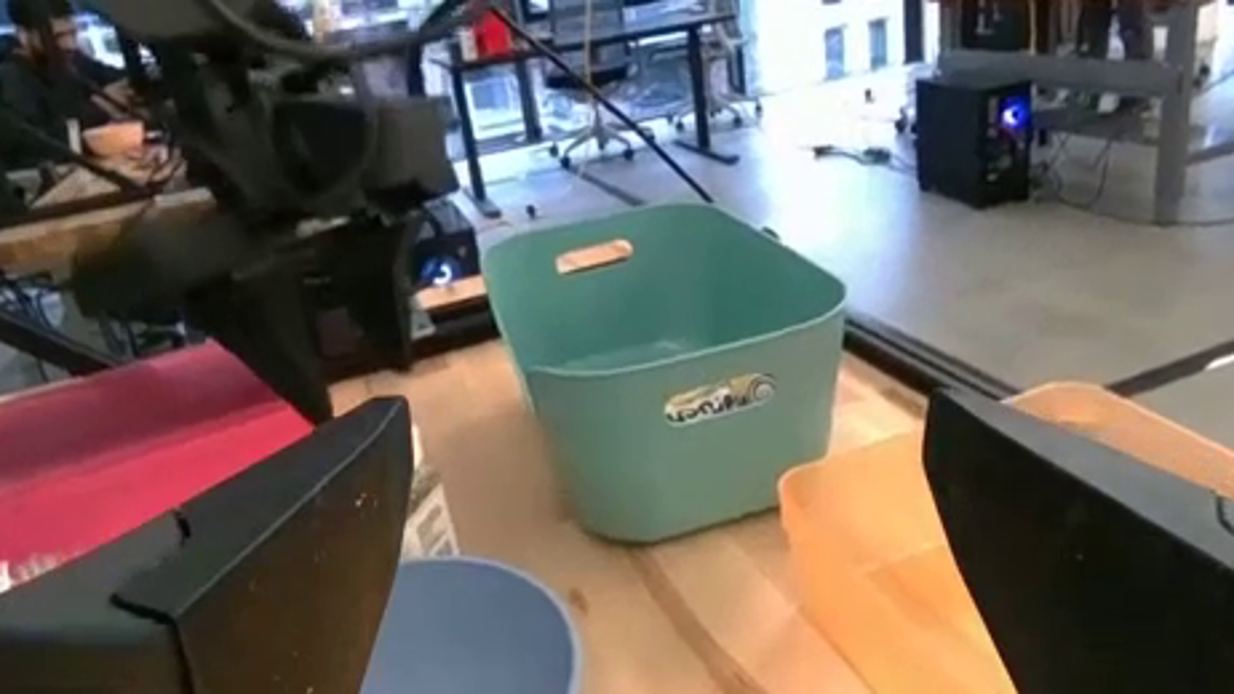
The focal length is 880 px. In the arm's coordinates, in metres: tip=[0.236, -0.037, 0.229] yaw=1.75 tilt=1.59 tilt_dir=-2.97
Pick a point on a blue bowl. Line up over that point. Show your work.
Blue bowl: at (471, 684)
Where the gripper would land: below the picture
Gap right in the picture ≈ -0.110 m
Gap up in the picture ≈ 0.201 m
Picture right, in the arm's axes = (cos(yaw), sin(yaw)) = (cos(1.75), sin(1.75)) = (-0.178, 0.984)
Picture up, in the arm's axes = (-sin(yaw), cos(yaw)) = (-0.984, -0.178)
Move = gap right × picture right + gap up × picture up = -0.110 × (-0.178, 0.984) + 0.201 × (-0.984, -0.178) = (-0.178, -0.144) m
Target = tip + move = (0.236, -0.037) + (-0.178, -0.144) = (0.058, -0.181) m
Length of the move = √((-0.178)² + (-0.144)²) = 0.229 m
Lined up before the move (within 0.02 m)? 0.229 ≥ 0.02, so no
